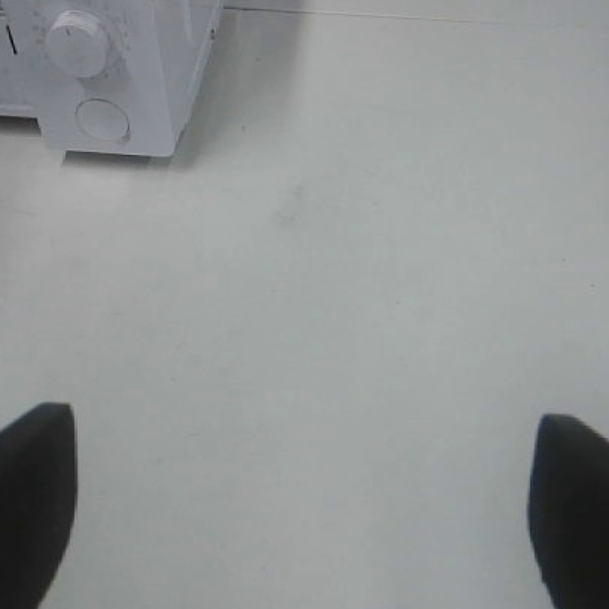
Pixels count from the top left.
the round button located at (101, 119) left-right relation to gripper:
left
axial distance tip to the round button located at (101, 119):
411 mm
